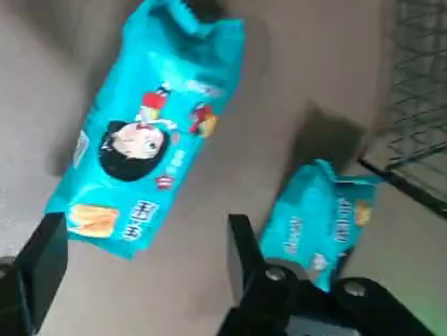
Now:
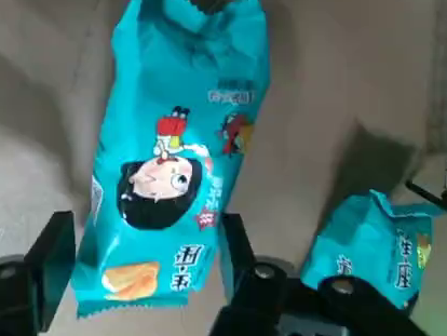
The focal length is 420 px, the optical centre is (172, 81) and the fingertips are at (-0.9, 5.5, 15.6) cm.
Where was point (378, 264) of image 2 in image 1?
[320, 221]
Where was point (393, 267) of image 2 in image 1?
[332, 223]
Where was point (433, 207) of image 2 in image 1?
[375, 178]
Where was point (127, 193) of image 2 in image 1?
[107, 145]
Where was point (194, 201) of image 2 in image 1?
[158, 166]
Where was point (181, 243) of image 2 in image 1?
[140, 198]
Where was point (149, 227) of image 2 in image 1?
[118, 177]
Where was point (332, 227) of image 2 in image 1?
[287, 192]
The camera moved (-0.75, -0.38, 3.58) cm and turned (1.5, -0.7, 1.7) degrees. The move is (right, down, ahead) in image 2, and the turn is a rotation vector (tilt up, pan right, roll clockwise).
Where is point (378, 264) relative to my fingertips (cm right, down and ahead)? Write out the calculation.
Match in image 1: (320, 221)
Lens distortion: small
Without the rotation = (320, 221) rotated by (-1.5, 0.7, -1.7) degrees = (331, 229)
Disparity in x = 331 − 378 = -47 px
Pixels from centre = 331 − 172 = 159 px
Depth = (focal length × move right − pixels from centre × move ahead) ÷ disparity = (420 × (-0.75) − 159 × 3.58) ÷ (-47) = (-315 − 569.22) ÷ (-47) = -884.22 ÷ (-47) = 18.8 cm
Right of the camera ≈ 9.4 cm
Down from the camera ≈ 8.3 cm
Offset = (right, down, depth) − fingertips = (9.4, 8.3, 18.8) − (-0.9, 5.5, 15.6) = (10.3, 2.8, 3.2) cm
If I closed now, would that point be between the fingertips? no
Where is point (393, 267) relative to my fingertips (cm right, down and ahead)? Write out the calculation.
Match in image 1: (332, 223)
Lens distortion: small
Without the rotation = (332, 223) rotated by (-1.5, 0.7, -1.7) degrees = (344, 231)
Disparity in x = 344 − 393 = -49 px
Pixels from centre = 344 − 172 = 172 px
Depth = (focal length × move right − pixels from centre × move ahead) ÷ disparity = (420 × (-0.75) − 172 × 3.58) ÷ (-49) = (-315 − 615.76) ÷ (-49) = -930.76 ÷ (-49) = 19.0 cm
Right of the camera ≈ 10.2 cm
Down from the camera ≈ 8.5 cm
Offset = (right, down, depth) − fingertips = (10.2, 8.5, 19.0) − (-0.9, 5.5, 15.6) = (11.1, 3.0, 3.4) cm
If I closed now, would that point be between the fingertips? no
